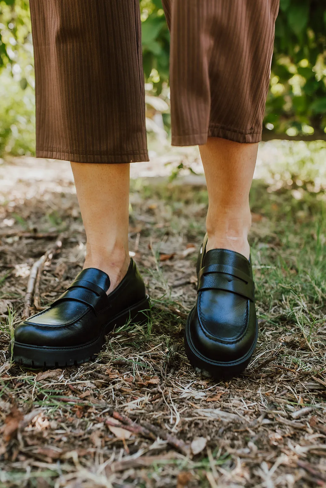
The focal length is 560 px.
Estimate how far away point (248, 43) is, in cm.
78.5
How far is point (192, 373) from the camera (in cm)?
84.8
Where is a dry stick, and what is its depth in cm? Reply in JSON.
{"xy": [34, 276], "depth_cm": 111.3}
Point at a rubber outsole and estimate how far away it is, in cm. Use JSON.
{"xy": [82, 350], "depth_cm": 86.0}
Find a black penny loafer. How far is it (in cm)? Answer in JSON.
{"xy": [222, 314], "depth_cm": 84.0}
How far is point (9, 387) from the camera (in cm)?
80.0
